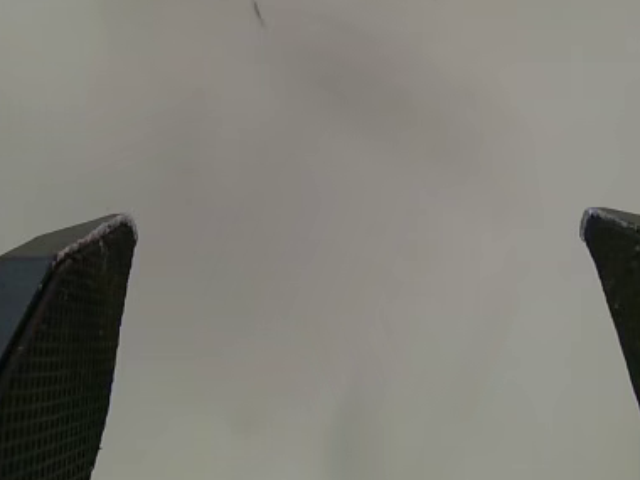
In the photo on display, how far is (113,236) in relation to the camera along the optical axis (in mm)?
91

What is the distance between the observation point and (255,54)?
0.183 meters

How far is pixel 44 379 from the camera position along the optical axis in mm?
66

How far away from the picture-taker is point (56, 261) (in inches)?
2.83

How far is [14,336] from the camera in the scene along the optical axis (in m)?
0.062

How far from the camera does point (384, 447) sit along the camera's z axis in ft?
0.505

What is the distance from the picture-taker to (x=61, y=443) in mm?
70

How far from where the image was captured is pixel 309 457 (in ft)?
0.503

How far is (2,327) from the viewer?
0.206 feet
